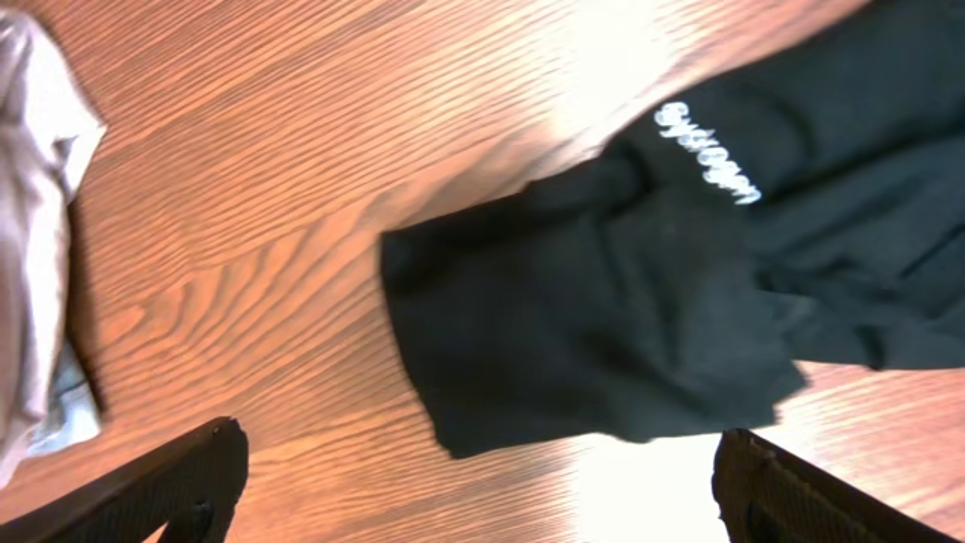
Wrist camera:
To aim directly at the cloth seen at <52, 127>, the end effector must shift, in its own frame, up.
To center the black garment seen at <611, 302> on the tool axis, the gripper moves 0.068 m right and 0.057 m down.
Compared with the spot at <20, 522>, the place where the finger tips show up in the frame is higher.
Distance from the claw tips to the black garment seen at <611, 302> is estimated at 0.181 m.
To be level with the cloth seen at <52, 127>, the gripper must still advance 0.220 m.
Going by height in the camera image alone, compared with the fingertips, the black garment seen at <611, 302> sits higher.
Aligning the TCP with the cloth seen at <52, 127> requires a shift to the left.
